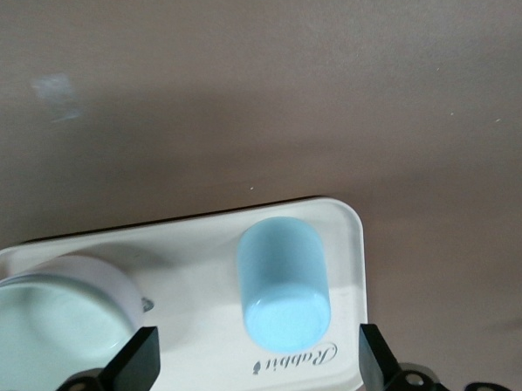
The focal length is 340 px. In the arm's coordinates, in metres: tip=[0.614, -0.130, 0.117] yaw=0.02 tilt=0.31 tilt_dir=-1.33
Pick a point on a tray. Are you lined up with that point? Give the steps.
Tray: pixel (201, 375)
Where the gripper would land: (259, 259)
Offset right in the image ≈ -0.065 m
Offset up in the image ≈ -0.165 m
Image right, in the arm's axes = (cos(yaw), sin(yaw)) = (cos(0.02), sin(0.02)) = (1.000, 0.020)
Image up, in the arm's axes = (-sin(yaw), cos(yaw)) = (-0.020, 1.000)
Move = offset right * image right + offset up * image up = -0.065 * (1.000, 0.020) + (-0.165) * (-0.020, 1.000) = (-0.062, -0.166) m
New position = tip + move = (0.614, -0.130) + (-0.062, -0.166) = (0.552, -0.296) m
Length of the move = sqrt((-0.062)^2 + (-0.166)^2) = 0.177 m
Lined up (within 0.02 m)? 0.177 >= 0.02, so no
